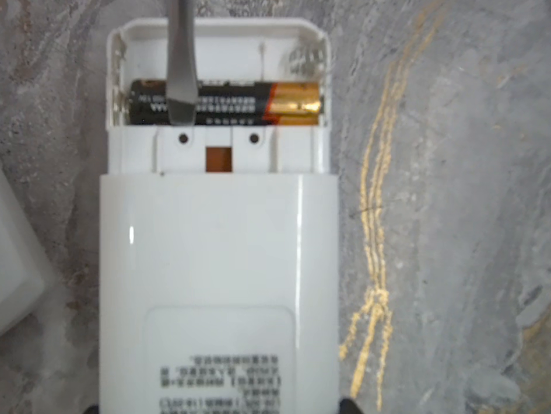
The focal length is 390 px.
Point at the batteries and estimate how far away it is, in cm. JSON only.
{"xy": [224, 101], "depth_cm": 9.1}
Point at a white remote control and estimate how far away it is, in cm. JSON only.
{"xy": [218, 265], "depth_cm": 8.2}
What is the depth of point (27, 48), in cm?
12.6
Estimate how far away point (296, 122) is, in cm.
9.1
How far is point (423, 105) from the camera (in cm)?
12.3
